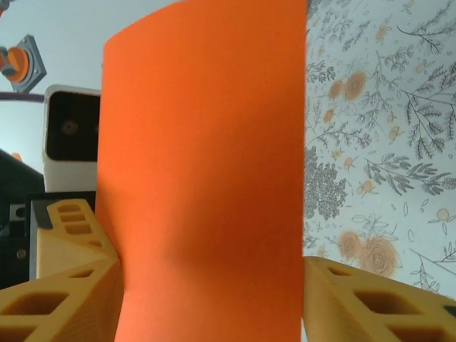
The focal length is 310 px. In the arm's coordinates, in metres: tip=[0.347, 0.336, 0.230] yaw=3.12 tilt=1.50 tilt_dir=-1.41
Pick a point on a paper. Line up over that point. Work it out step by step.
Paper: at (208, 170)
Going straight down, the gripper lands at: (210, 272)
Gap right in the image ~ 0.027 m
Gap up in the image ~ 0.015 m
Image right, in the arm's axes = (cos(yaw), sin(yaw)) = (cos(3.12), sin(3.12)) = (-1.000, 0.022)
Image up, in the arm's axes = (-sin(yaw), cos(yaw)) = (-0.022, -1.000)
Move = gap right * image right + gap up * image up = 0.027 * (-1.000, 0.022) + 0.015 * (-0.022, -1.000) = (-0.027, -0.014) m
New position = tip + move = (0.347, 0.336) + (-0.027, -0.014) = (0.320, 0.322) m
Length of the move = sqrt((-0.027)**2 + (-0.014)**2) = 0.030 m
Lined up before moving (within 0.02 m)? 0.030 >= 0.02, so no
